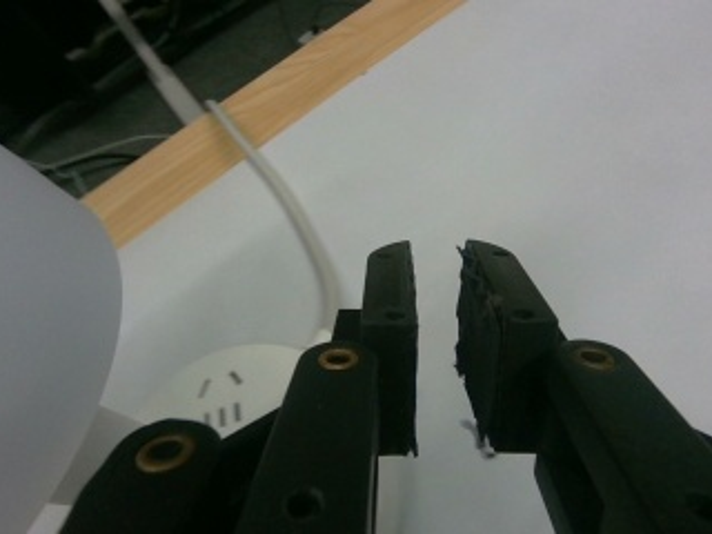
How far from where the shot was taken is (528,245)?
22.4 centimetres

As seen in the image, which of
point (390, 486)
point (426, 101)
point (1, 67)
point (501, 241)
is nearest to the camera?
point (390, 486)

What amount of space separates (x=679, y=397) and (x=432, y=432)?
0.096m

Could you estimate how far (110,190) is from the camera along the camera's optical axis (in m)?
0.360

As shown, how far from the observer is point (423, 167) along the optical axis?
0.266 m

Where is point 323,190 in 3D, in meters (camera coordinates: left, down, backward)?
(0.018, -0.044, -0.279)

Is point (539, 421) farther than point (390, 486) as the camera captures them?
No

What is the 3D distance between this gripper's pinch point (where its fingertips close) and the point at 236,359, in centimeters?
11.6

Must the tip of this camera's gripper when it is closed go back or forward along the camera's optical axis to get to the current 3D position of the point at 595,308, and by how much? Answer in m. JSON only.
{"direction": "forward", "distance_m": 0.087}

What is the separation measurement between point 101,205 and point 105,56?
1.347 meters

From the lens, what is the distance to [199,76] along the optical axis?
1.418 m

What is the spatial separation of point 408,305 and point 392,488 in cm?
12.4

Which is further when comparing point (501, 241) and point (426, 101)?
point (426, 101)

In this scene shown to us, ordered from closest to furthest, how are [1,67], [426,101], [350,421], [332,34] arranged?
[350,421], [426,101], [332,34], [1,67]

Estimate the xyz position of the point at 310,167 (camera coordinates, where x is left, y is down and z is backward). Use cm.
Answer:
(2.6, -5.9, -29.0)

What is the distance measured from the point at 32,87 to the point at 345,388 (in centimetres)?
171.0

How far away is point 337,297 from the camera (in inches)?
9.41

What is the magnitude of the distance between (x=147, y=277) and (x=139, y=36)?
1.427 metres

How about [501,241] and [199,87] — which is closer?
[501,241]

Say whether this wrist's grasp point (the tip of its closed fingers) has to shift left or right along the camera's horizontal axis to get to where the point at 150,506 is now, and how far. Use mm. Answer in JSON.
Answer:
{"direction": "left", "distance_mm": 40}

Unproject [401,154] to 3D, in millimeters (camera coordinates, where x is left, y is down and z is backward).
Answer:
(-27, -64, -276)

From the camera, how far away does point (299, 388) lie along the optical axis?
68mm

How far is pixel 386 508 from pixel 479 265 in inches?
4.59

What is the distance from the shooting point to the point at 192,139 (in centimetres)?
36.4

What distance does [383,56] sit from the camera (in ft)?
1.085

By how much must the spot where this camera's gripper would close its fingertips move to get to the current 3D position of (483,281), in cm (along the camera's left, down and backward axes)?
(-0.6, -0.5, 2.2)

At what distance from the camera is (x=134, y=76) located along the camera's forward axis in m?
1.481
